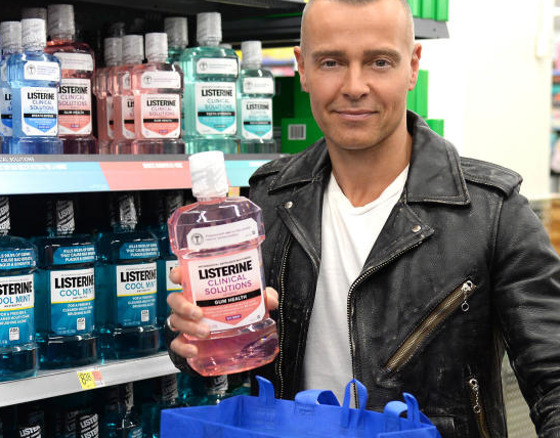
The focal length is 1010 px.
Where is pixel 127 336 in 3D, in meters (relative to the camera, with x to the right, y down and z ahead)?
(-0.38, 0.29, 2.49)

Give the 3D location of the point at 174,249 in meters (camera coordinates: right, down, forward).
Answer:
(-0.20, 0.06, 1.90)

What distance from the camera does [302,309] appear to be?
1.82m

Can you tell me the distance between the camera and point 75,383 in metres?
2.25

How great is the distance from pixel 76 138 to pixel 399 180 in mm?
926

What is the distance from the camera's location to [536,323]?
5.31ft

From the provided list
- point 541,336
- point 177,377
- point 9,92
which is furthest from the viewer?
point 177,377

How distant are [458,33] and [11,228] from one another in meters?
2.95

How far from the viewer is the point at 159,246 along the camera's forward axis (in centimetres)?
263

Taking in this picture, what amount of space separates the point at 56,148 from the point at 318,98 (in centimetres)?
83

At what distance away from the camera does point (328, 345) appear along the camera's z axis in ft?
5.95

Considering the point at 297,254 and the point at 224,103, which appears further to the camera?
the point at 224,103

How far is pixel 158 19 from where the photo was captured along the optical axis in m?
3.02

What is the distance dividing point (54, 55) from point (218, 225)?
0.94 meters

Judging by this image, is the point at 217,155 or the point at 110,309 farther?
the point at 110,309

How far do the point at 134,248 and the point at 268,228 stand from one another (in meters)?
0.66

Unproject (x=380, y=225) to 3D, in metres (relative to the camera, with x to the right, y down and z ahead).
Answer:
(0.18, 0.01, 1.82)

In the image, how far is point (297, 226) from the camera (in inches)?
73.1

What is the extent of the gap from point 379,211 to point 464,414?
39 cm

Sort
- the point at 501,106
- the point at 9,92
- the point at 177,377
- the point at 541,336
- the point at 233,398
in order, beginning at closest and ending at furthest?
the point at 233,398
the point at 541,336
the point at 9,92
the point at 177,377
the point at 501,106

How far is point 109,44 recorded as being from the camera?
8.58 ft

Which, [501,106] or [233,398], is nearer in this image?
[233,398]

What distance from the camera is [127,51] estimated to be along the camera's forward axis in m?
2.58
